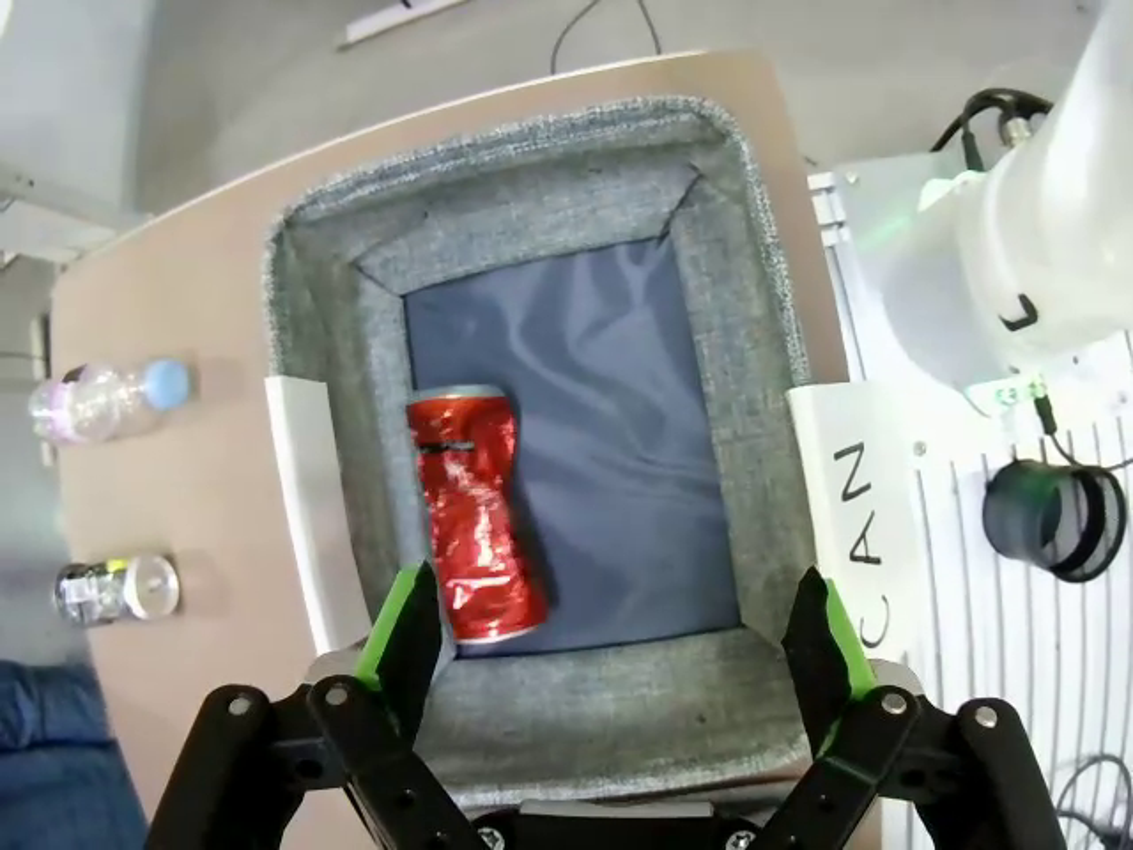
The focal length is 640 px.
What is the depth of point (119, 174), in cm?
149.4
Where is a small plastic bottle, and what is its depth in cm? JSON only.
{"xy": [107, 399], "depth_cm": 37.0}
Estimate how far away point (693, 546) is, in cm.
32.8
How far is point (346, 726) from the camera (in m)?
0.092
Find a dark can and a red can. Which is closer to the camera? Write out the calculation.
Dark can: at (115, 590), depth ≈ 35.9 cm
Red can: at (470, 514), depth ≈ 31.0 cm
Compare the depths: 31.0 < 35.9
Closer to the camera: red can
